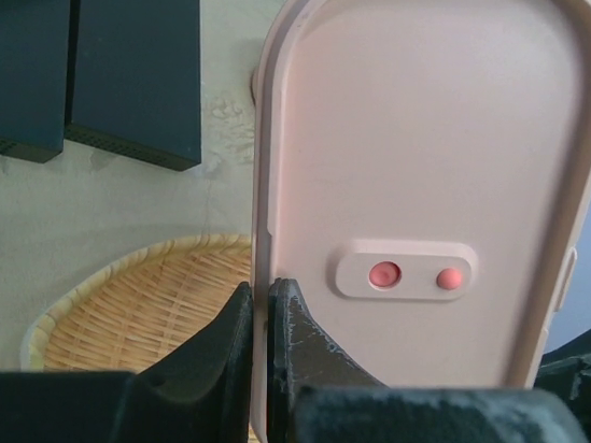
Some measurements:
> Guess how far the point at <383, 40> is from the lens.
The point at <383, 40> appears at a camera distance of 120 millimetres.
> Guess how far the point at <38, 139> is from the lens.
The point at <38, 139> appears at a camera distance of 248 millimetres.
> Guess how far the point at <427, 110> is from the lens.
The point at <427, 110> appears at a camera distance of 129 millimetres.
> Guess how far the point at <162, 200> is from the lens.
The point at <162, 200> appears at a camera distance of 339 millimetres.
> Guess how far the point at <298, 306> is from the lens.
The point at <298, 306> appears at a camera distance of 116 millimetres.
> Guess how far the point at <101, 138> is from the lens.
The point at <101, 138> appears at a camera distance of 289 millimetres.
